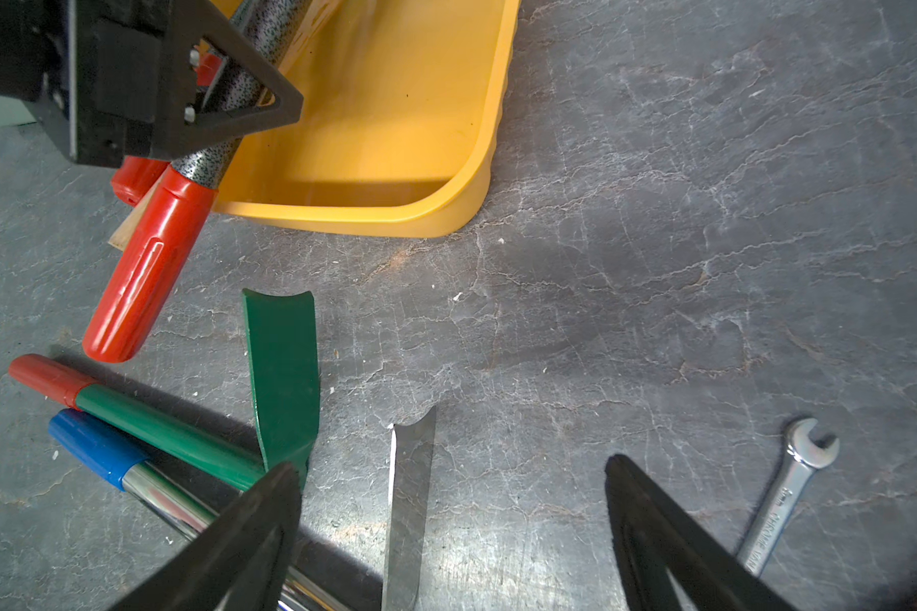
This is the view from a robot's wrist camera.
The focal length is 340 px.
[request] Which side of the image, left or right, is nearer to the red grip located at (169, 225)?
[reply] left
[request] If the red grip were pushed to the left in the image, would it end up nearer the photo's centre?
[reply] no
